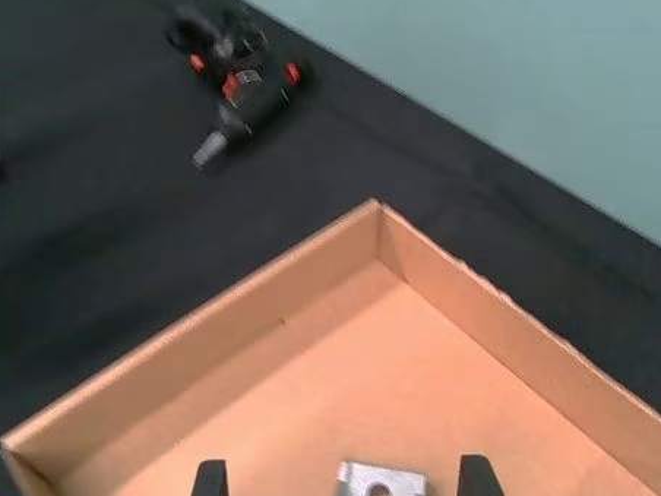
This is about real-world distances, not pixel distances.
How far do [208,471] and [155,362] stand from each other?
0.347 ft

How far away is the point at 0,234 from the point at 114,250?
0.075m

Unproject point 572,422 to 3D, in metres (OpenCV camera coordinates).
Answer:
(0.107, 0.078, 0.257)

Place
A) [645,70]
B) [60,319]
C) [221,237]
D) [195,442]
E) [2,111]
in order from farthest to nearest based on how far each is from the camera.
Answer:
[645,70], [2,111], [221,237], [60,319], [195,442]

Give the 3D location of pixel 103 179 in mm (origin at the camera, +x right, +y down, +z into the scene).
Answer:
(-149, -45, 371)

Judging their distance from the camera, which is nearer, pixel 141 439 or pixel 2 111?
pixel 141 439

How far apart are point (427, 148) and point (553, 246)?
105mm

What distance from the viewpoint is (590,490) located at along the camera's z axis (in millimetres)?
238

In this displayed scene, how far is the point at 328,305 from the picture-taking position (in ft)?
0.989

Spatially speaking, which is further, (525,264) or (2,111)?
(2,111)

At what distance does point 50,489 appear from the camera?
9.01 inches

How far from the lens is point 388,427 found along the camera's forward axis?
25.7cm

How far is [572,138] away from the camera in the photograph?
662 millimetres

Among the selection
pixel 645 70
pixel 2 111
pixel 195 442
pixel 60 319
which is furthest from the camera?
pixel 645 70

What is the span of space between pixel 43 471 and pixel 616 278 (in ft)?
0.961

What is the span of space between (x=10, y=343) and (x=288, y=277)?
151mm

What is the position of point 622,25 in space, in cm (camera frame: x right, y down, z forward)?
(27.1, -20.7, 55.7)

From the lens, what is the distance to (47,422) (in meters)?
0.219

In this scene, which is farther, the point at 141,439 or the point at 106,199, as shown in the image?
the point at 106,199

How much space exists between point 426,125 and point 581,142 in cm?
33.6

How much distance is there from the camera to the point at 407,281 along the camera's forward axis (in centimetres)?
30.7

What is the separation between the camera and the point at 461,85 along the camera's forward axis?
0.754 m

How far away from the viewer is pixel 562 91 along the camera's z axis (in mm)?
643
